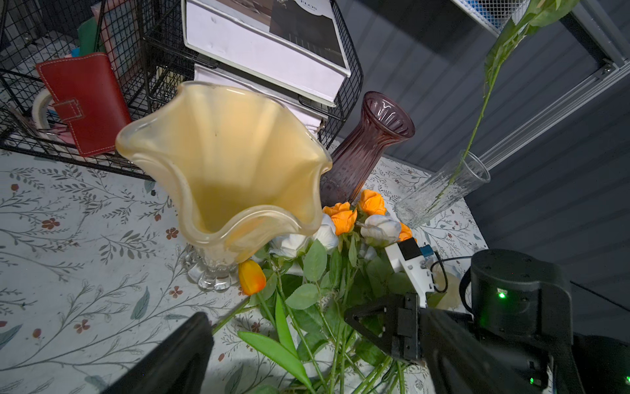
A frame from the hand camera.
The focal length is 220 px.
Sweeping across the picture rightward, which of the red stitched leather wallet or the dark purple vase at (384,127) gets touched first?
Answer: the red stitched leather wallet
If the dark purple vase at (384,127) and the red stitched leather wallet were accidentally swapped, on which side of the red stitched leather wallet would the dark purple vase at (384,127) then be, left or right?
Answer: left
